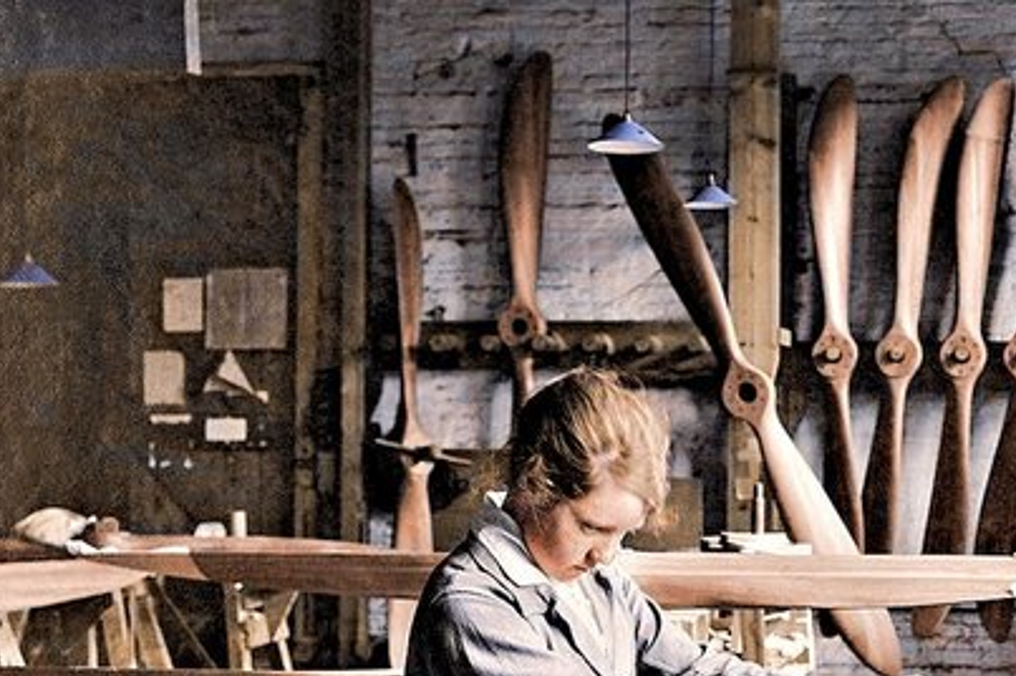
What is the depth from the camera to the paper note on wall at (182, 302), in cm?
780.1
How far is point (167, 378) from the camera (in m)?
7.809
